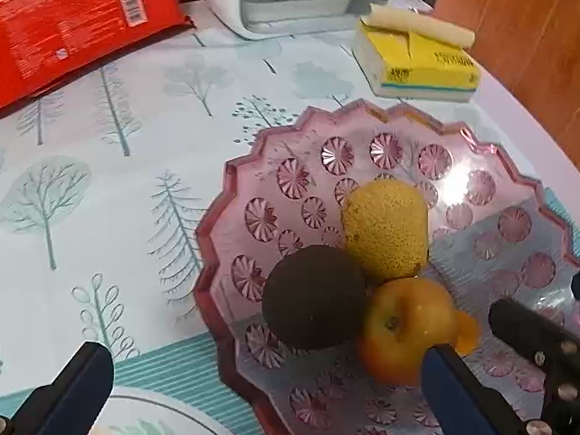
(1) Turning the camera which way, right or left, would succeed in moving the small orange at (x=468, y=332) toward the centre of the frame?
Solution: Right
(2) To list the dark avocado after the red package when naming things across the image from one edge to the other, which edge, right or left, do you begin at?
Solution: Left
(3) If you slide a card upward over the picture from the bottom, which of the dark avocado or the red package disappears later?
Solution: The red package
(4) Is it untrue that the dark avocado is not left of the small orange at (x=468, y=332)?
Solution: Yes
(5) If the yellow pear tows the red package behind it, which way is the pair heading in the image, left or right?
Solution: Right
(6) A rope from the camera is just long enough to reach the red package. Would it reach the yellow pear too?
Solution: Yes
